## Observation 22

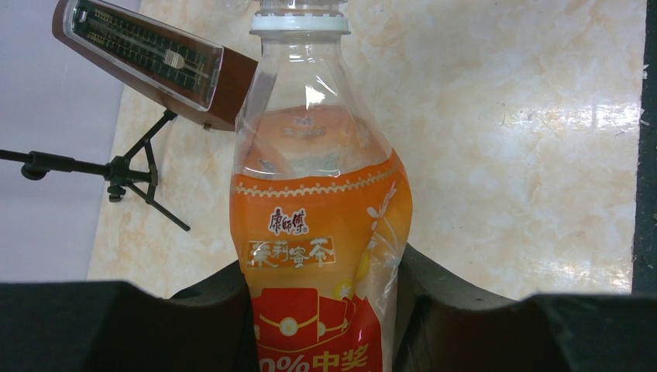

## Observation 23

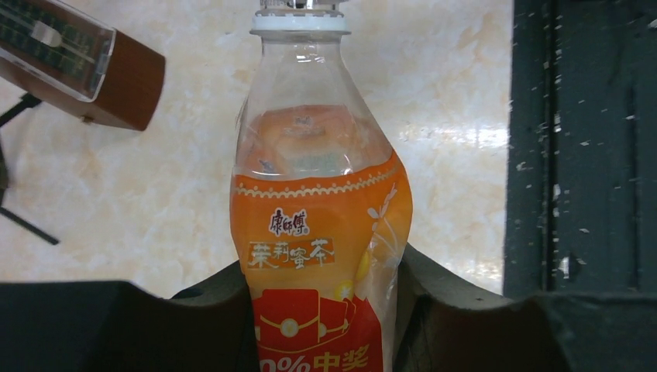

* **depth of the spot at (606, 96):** 29.9 cm
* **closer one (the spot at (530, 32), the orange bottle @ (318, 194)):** the orange bottle @ (318, 194)
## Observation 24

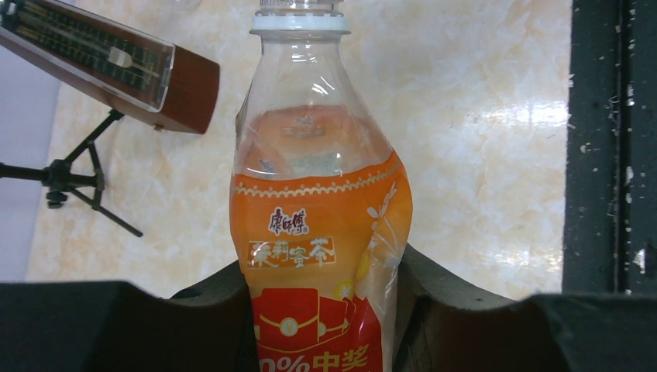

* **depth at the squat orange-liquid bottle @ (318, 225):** 8.4 cm
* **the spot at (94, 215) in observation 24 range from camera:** 47.6 cm
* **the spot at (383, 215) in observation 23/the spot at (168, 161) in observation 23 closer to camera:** the spot at (383, 215) in observation 23
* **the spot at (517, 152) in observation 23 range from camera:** 31.9 cm
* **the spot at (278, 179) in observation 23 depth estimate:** 8.6 cm
